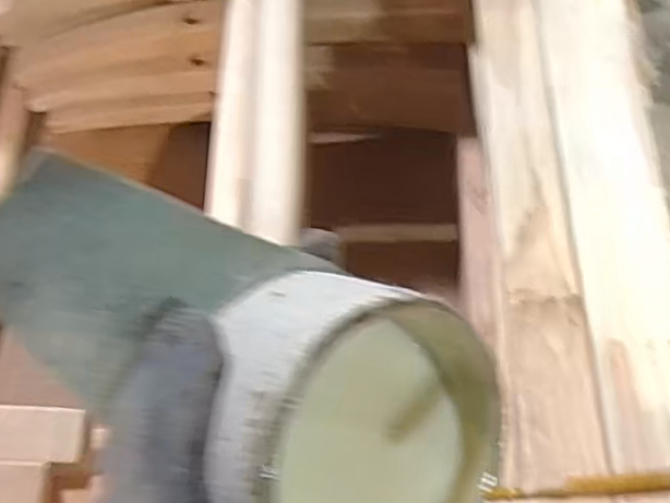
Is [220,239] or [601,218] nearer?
[220,239]

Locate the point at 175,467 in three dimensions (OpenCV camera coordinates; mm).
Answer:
(-38, 52, 184)

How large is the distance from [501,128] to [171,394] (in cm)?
27.0

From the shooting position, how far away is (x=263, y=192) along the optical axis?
14.69 inches

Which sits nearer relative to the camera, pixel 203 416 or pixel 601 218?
pixel 203 416

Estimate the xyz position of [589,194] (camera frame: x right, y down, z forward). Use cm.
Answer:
(11.8, -2.6, 33.1)

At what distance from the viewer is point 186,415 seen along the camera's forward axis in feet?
0.601

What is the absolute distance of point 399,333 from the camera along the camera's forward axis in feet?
0.739

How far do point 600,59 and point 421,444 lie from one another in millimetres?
236

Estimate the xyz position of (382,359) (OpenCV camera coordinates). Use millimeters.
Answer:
(15, 32, 223)

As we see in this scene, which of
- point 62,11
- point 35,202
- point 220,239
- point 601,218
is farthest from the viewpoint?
point 62,11

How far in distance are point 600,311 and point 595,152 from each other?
79 mm

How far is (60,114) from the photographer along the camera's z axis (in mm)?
705

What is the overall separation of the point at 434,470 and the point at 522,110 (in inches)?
9.33

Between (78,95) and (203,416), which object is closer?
(203,416)

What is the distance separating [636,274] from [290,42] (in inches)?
8.75

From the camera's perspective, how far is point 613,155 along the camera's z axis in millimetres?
335

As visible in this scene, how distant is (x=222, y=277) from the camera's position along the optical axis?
21.0 cm

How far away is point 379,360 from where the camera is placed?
0.222 m

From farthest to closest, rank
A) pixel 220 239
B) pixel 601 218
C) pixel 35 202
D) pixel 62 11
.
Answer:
pixel 62 11 → pixel 601 218 → pixel 220 239 → pixel 35 202

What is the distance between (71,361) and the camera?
188mm

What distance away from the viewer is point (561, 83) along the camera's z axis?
361 mm

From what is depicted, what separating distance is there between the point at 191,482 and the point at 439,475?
0.239ft
